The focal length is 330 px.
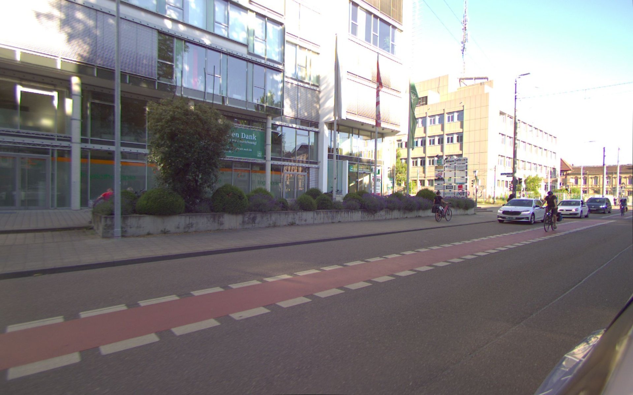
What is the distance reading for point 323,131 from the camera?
27.3 m

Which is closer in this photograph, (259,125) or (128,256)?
(128,256)

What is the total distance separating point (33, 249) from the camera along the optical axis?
7913mm

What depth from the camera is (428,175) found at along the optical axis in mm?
76639

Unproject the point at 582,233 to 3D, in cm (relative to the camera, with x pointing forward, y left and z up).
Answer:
(1310, -1081, -155)

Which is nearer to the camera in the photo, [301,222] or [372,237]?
[372,237]

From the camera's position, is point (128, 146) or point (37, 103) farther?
point (37, 103)

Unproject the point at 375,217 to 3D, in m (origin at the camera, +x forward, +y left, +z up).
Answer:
(17.36, -3.37, -1.23)

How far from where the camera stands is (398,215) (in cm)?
1869

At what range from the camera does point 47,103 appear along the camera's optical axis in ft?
66.7

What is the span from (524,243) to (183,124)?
1181cm

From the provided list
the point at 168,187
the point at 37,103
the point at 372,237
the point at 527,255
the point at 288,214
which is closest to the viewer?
the point at 527,255

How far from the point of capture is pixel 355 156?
30746mm

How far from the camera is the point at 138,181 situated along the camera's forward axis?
1881 centimetres

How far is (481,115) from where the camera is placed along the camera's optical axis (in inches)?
2669

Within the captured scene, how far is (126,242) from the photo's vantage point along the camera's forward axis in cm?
916

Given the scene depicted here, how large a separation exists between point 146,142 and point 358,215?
1002 cm

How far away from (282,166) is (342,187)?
6393 millimetres

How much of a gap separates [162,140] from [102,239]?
11.3 feet

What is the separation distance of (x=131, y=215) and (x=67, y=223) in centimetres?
362

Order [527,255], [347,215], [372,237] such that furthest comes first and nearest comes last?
[347,215] → [372,237] → [527,255]

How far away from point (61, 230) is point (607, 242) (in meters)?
17.4

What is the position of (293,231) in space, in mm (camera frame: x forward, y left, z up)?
(12134, 708, -1362)
